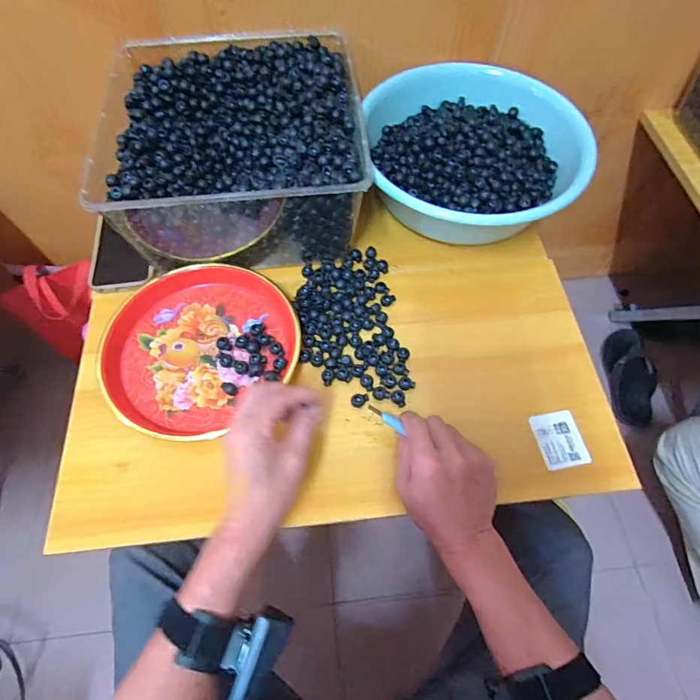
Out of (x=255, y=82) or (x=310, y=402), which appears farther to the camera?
(x=255, y=82)

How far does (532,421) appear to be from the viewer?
478mm

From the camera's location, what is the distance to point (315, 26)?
0.536 meters

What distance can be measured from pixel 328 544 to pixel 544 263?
649 millimetres

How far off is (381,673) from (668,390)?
801 mm

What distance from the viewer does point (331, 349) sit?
0.508 meters

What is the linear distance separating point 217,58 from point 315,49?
123 mm

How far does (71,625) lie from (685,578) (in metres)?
1.103

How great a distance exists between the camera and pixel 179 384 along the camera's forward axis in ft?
1.614

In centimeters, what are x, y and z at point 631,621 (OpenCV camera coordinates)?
(51.4, 49.6, 79.9)

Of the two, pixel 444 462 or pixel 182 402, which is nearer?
pixel 444 462

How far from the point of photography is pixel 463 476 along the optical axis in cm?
39.5

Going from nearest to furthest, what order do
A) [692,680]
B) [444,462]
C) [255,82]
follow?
1. [444,462]
2. [255,82]
3. [692,680]

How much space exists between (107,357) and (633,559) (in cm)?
95.8

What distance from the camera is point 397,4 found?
20.81 inches

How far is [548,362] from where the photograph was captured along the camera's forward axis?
1.641 ft

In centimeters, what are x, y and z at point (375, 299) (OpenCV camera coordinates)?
(3.1, -6.2, 53.6)

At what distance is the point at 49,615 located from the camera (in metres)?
0.786

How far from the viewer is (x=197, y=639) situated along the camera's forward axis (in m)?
0.319

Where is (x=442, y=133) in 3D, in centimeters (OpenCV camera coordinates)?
(11.3, -26.6, 53.7)

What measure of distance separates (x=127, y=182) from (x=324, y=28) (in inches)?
11.77

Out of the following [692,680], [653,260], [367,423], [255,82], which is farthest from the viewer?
[653,260]

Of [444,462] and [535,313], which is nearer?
[444,462]
